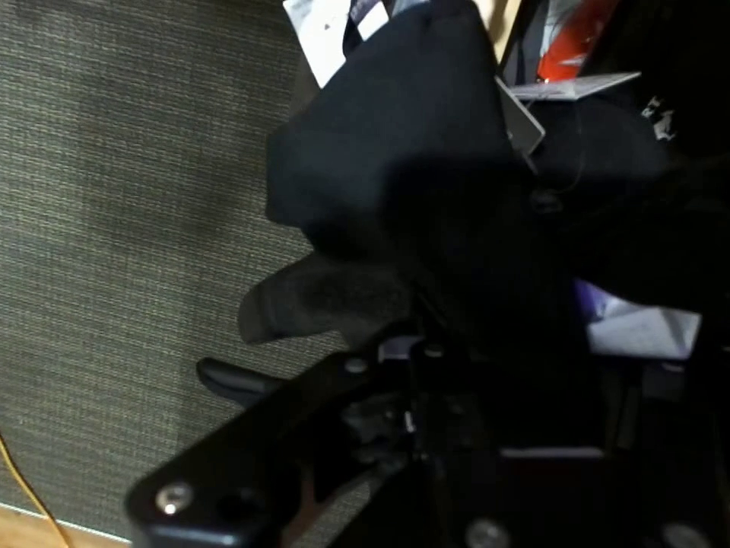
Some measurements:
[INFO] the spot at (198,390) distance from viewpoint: 1150 mm
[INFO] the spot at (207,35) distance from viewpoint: 919 mm
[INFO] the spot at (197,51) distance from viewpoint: 929 mm
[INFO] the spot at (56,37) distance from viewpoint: 950 mm
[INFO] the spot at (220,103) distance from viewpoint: 951 mm
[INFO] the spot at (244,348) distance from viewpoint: 1104 mm
